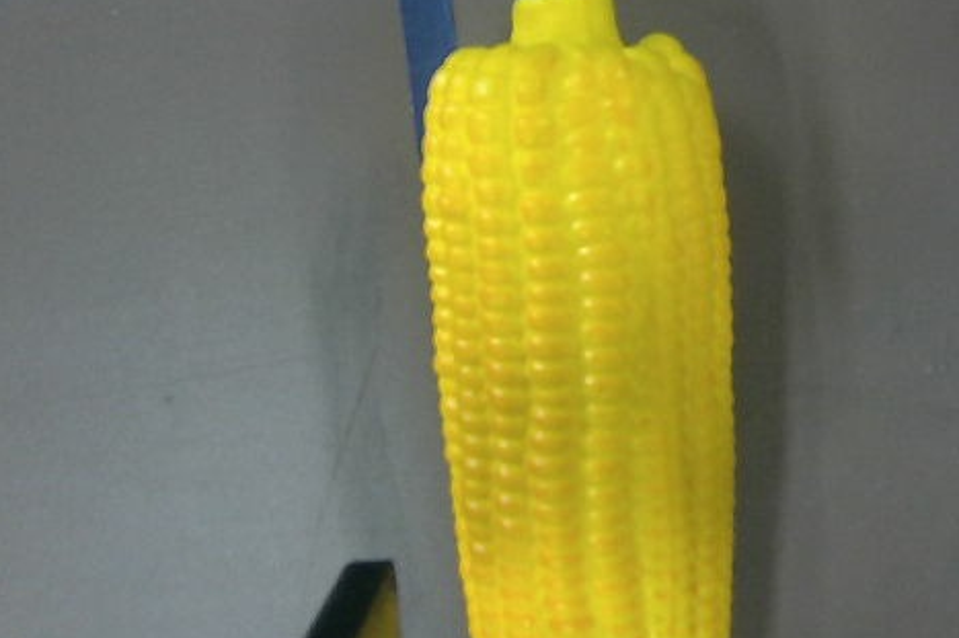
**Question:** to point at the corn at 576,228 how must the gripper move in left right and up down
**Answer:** 1.6 centimeters to the left / 6.0 centimeters up

